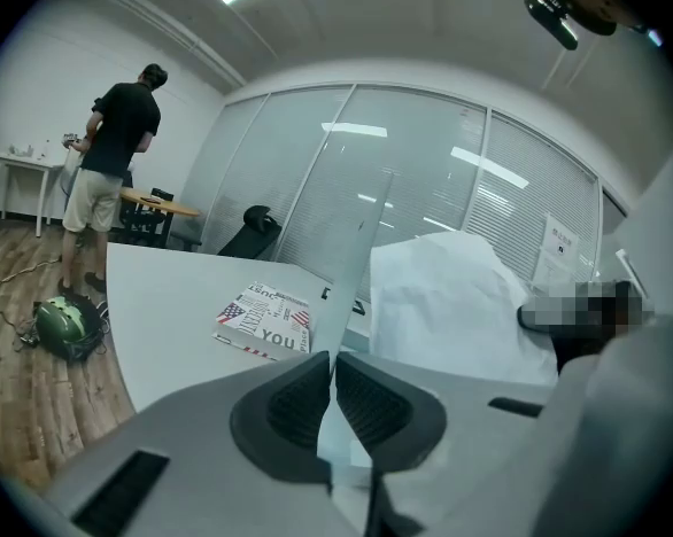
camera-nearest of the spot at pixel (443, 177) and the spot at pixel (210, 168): the spot at pixel (443, 177)
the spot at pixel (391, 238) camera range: 0.986 meters
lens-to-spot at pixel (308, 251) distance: 1.159 meters
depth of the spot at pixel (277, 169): 1.283 meters
